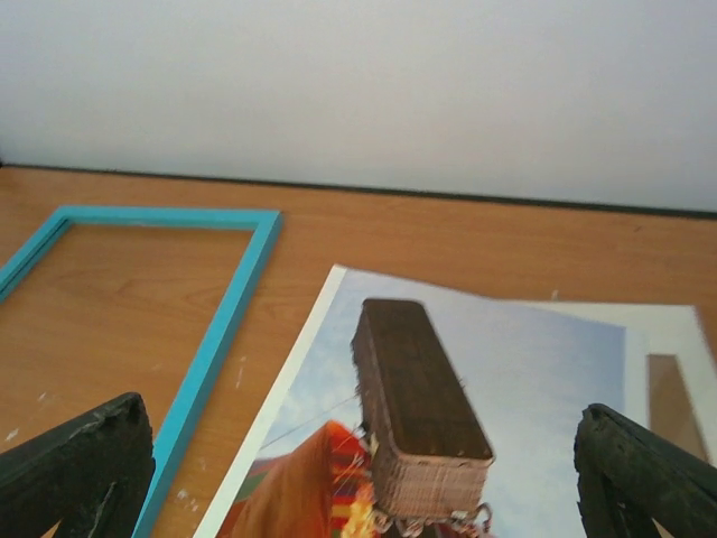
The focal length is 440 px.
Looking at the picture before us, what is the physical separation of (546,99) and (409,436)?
1.182ft

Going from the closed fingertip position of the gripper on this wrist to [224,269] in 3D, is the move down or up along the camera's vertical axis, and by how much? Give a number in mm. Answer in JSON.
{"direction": "up", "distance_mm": 29}

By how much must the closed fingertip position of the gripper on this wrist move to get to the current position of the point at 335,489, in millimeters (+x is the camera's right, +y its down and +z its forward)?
(-19, 136, 236)

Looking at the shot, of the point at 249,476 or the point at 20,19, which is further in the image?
the point at 20,19

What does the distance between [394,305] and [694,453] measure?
260mm

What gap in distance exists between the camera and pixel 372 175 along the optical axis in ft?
1.916

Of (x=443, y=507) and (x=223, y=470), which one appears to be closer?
(x=443, y=507)

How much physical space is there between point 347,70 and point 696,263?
411 mm

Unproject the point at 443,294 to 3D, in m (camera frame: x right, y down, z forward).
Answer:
(0.086, 0.028, 0.443)

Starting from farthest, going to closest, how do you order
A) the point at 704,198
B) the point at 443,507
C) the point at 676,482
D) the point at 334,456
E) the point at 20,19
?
the point at 20,19 > the point at 704,198 > the point at 334,456 > the point at 443,507 > the point at 676,482

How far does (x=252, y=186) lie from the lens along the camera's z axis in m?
0.615

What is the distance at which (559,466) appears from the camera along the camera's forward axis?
32.2cm

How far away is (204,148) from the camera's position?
2.070ft

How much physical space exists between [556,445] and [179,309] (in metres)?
0.387

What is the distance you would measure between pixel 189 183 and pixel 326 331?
0.356m

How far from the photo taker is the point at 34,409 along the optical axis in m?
0.420

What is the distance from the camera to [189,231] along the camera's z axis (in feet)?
1.865

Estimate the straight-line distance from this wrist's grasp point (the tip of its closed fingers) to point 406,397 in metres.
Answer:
0.290

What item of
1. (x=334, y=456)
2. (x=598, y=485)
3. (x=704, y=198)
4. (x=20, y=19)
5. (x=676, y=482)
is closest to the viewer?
(x=676, y=482)

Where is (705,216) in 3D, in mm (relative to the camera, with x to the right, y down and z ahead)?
(393, -56, 490)

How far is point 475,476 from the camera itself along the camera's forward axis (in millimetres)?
325

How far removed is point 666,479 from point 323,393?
0.335m

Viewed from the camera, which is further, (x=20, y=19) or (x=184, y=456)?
(x=20, y=19)

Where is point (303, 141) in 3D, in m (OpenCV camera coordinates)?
(-0.072, -0.164, 0.574)

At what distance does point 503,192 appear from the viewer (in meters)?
0.549

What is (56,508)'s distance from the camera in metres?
0.070

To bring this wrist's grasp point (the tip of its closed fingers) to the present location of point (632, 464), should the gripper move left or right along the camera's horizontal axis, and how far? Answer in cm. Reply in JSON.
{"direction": "right", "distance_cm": 4.8}
